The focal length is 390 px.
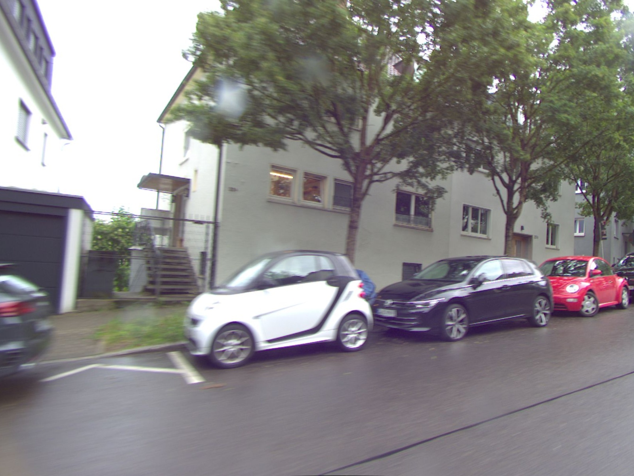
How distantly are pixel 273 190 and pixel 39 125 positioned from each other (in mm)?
9846

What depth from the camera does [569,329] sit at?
29.6 ft

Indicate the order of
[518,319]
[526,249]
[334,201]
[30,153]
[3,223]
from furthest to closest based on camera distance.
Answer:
[526,249], [30,153], [334,201], [3,223], [518,319]

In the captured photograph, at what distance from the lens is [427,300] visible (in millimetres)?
6596

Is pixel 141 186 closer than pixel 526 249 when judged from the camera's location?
Yes

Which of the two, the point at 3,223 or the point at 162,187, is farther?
the point at 162,187

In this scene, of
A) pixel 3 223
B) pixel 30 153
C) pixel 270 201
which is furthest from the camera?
pixel 30 153

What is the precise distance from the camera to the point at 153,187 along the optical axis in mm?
16813

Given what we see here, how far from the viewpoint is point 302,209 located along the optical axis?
1259cm

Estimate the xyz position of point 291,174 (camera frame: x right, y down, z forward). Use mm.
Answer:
(-793, -1936, 12558)

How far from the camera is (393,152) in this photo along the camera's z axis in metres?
9.67

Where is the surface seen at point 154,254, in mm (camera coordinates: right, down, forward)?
(-4804, 466, 11922)

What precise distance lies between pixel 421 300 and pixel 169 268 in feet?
29.8

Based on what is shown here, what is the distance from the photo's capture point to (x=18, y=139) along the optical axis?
13.6 meters

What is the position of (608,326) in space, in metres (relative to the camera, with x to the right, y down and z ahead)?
(5.74, 1.67, 7.31)

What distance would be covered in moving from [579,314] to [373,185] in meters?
7.57

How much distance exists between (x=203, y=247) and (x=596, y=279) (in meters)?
10.6

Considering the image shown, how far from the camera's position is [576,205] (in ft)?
76.3

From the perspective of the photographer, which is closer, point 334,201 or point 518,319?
point 518,319

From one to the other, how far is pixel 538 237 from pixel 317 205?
13.8 meters

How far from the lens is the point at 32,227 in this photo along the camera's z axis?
370 inches

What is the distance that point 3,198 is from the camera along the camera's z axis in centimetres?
907

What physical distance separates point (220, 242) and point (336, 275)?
19.5 feet
